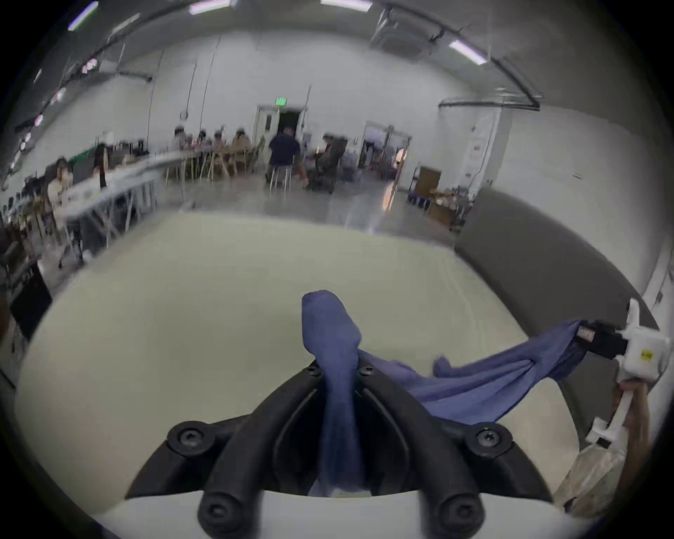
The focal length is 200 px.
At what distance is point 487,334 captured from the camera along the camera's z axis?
0.59 m

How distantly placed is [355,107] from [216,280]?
6.89 m

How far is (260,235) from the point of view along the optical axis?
0.86m

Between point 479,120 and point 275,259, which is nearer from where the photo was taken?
point 275,259

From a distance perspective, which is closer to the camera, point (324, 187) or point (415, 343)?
point (415, 343)

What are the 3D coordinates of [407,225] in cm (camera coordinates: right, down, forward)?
(121.8, -77.7, 329.5)

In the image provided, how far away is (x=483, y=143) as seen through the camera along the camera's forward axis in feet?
16.55

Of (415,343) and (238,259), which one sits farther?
(238,259)

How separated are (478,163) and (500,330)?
783.9 cm

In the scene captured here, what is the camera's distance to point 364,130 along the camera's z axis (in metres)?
5.48

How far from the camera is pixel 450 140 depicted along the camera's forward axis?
5.72 m

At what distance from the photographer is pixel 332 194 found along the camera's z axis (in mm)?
3945

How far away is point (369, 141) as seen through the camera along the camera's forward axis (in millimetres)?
5737

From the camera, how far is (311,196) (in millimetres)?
3498

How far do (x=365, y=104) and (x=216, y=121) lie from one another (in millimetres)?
4836

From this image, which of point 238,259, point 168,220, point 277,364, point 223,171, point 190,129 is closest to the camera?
point 277,364

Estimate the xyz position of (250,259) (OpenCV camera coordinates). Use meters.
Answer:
(-0.318, -0.037, 0.687)

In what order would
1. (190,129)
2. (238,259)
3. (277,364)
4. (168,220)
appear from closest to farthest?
(277,364) → (238,259) → (168,220) → (190,129)

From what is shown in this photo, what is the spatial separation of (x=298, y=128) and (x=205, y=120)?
3187 mm

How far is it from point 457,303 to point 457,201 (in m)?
3.99

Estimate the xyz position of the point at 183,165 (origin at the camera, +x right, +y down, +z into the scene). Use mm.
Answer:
(-1797, -1215, 1662)

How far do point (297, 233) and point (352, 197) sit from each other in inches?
139.74

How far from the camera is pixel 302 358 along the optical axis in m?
0.42
